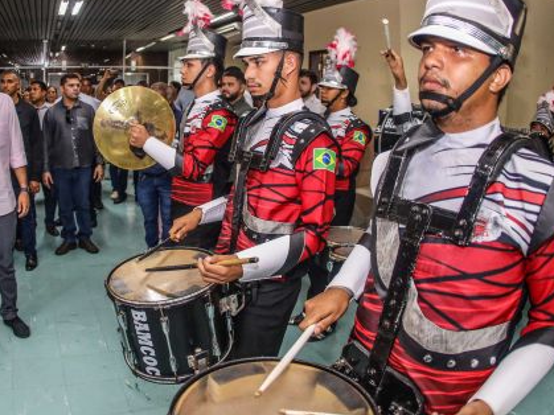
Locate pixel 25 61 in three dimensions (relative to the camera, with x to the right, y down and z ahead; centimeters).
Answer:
(-1359, -787, 2327)

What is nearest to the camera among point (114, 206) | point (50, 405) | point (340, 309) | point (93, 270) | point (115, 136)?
point (340, 309)

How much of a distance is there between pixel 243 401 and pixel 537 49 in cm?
855

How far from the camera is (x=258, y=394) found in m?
1.41

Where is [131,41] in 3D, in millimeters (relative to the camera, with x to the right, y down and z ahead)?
(-5573, -6345, 16933)

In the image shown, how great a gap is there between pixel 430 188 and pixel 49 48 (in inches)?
839

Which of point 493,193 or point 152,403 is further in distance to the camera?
point 152,403

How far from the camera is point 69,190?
4.99 m

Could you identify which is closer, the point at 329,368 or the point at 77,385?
the point at 329,368

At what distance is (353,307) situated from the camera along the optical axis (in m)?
4.50

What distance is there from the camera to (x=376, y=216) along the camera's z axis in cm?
155

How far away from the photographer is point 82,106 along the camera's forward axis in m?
4.88

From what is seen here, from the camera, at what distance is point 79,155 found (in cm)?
491

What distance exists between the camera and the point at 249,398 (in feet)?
4.71

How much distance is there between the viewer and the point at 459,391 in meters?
1.43

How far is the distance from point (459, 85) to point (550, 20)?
346 inches

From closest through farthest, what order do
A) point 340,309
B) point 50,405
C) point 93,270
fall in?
point 340,309 < point 50,405 < point 93,270

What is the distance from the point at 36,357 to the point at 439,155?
9.91 feet

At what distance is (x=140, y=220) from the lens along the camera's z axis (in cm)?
660

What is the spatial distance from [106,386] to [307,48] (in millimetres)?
9962

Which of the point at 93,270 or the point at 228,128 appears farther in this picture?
the point at 93,270

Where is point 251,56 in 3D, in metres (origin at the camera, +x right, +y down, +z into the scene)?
(-0.12, -0.70, 2.14)

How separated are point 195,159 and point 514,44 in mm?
1947
